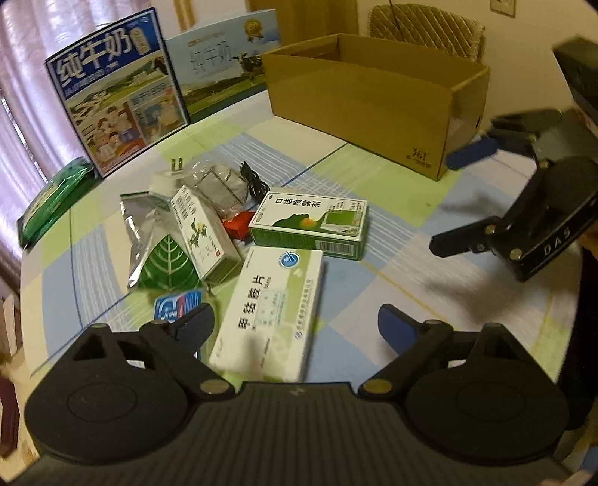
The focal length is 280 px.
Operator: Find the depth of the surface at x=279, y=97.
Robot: 45.9 cm
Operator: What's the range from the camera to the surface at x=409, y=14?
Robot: 65.0 cm
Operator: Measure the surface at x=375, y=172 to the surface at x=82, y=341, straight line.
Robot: 36.4 cm
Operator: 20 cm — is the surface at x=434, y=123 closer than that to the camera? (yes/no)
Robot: No
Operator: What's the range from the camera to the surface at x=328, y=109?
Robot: 39.2 cm
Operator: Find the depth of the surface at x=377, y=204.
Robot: 31.9 cm
